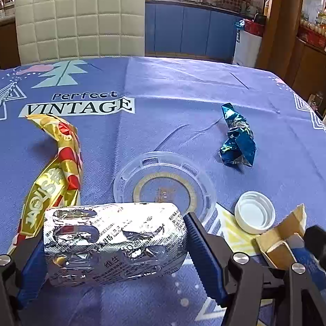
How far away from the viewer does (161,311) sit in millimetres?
123

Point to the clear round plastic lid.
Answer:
[165,190]

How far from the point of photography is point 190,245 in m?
0.105

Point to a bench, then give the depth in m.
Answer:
[174, 87], 0.337 m

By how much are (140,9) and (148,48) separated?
7.962ft

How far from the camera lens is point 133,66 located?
0.384 meters

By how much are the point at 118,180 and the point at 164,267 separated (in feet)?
0.342

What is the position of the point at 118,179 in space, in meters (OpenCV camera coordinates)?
(-0.041, 0.015, 0.195)

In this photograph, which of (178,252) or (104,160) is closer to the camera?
(178,252)

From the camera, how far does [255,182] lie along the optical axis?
216 millimetres

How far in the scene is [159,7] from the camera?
2226mm

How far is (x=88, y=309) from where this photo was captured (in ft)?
0.379

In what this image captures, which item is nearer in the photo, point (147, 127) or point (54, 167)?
point (54, 167)

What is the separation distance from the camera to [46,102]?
27.7 cm

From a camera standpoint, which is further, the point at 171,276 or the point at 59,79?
the point at 59,79

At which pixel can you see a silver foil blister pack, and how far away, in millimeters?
(115, 239), 96 millimeters

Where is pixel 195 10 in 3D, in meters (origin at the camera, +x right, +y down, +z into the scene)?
(0.530, -1.964, 2.295)

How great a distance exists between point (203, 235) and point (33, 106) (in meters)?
0.296

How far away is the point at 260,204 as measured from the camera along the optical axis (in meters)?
0.187

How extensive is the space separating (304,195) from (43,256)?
257mm
